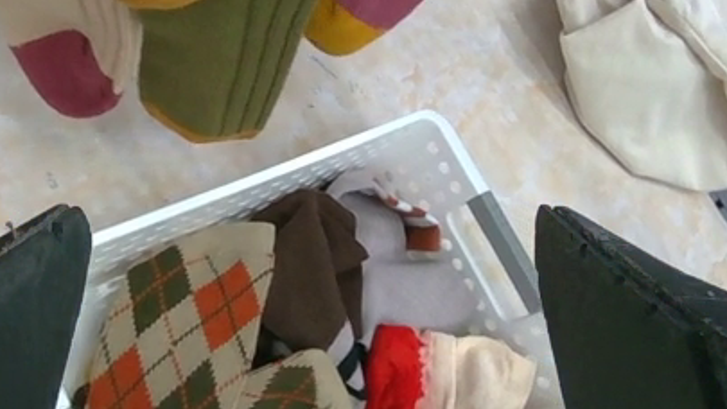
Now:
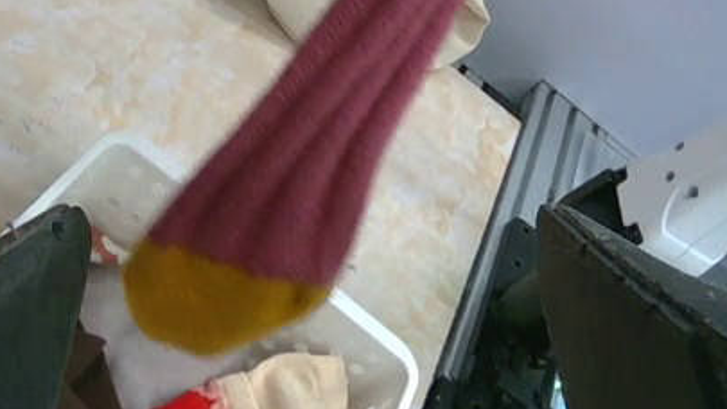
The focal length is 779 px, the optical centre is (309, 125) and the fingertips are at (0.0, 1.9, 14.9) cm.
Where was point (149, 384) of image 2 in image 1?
[384, 305]
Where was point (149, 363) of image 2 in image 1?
[390, 290]
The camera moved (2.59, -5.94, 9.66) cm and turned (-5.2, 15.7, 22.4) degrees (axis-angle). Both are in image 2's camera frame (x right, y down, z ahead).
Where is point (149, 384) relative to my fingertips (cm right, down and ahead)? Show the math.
Match in image 1: (384, 305)
Lens distortion: small
Corrected for the turn = (384, 305) rotated by (5.2, -15.7, -22.4) degrees = (224, 233)
Shift in y = 233 - 384 = -151 px
Pixels from centre = 233 - 125 = 108 px
Depth = (focal length * move down - pixels from centre * move ahead) / shift = (779 * (-5.94) - 108 * 9.66) / (-151) = (-4627.26 - 1043.28) / (-151) = -5670.54 / (-151) = 37.6 cm
Right of the camera = (x - centre x) * depth / focal length = (149 - 309) * 37.6 / 779 = -7.7 cm
Down from the camera = (y - centre y) * depth / focal length = (384 - 125) * 37.6 / 779 = 12.5 cm
Offset = (right, down, depth) - fingertips = (-7.7, 12.5, 37.6) - (0.0, 1.9, 14.9) = (-7.7, 10.6, 22.7) cm
Would closing now pinch that exact spot? no
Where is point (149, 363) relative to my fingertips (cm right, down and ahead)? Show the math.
Match in image 1: (390, 290)
Lens distortion: small
Corrected for the turn = (390, 290) rotated by (5.2, -15.7, -22.4) degrees = (223, 217)
Shift in y = 217 - 363 = -146 px
Pixels from centre = 217 - 125 = 92 px
Depth = (focal length * move down - pixels from centre * move ahead) / shift = (779 * (-5.94) - 92 * 9.66) / (-146) = (-4627.26 - 888.72) / (-146) = -5515.98 / (-146) = 37.8 cm
Right of the camera = (x - centre x) * depth / focal length = (149 - 309) * 37.8 / 779 = -7.8 cm
Down from the camera = (y - centre y) * depth / focal length = (363 - 125) * 37.8 / 779 = 11.5 cm
Offset = (right, down, depth) - fingertips = (-7.8, 11.5, 37.8) - (0.0, 1.9, 14.9) = (-7.8, 9.6, 22.9) cm
Would closing now pinch that exact spot? no
